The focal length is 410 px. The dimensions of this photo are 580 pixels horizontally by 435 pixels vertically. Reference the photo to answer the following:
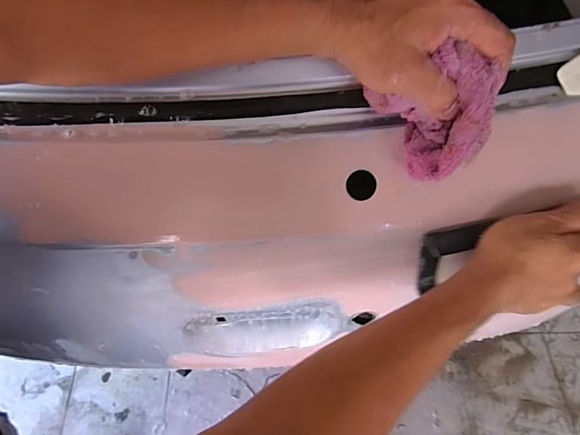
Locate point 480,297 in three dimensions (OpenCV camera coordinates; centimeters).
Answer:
(14.8, 6.2, 31.9)

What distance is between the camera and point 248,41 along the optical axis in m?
0.297

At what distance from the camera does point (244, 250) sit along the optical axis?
36.6cm

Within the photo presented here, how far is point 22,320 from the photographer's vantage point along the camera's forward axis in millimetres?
451

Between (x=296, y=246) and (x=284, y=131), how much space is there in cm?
10.3

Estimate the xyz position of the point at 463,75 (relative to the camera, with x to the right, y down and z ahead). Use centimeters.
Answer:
(12.0, -9.8, 28.4)

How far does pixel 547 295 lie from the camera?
353 mm

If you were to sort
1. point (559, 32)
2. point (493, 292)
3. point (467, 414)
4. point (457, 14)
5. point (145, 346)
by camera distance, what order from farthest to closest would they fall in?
1. point (467, 414)
2. point (145, 346)
3. point (559, 32)
4. point (493, 292)
5. point (457, 14)

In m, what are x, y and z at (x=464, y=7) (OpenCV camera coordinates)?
(0.117, -0.140, 0.274)

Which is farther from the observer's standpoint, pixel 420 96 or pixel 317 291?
pixel 317 291

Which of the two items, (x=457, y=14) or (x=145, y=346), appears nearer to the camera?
(x=457, y=14)

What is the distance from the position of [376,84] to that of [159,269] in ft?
0.828

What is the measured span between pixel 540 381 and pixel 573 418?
0.385 feet

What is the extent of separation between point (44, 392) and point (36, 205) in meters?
1.140

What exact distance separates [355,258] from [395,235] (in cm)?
4.5

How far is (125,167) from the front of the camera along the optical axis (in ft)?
1.130

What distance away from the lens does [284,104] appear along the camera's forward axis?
0.347 m

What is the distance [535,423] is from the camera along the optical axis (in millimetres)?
1194

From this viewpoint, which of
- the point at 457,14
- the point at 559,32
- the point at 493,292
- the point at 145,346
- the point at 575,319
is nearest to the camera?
the point at 457,14

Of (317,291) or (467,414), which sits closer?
(317,291)

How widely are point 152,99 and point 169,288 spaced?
0.597 feet

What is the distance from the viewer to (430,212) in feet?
1.216

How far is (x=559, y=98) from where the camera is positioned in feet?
1.220
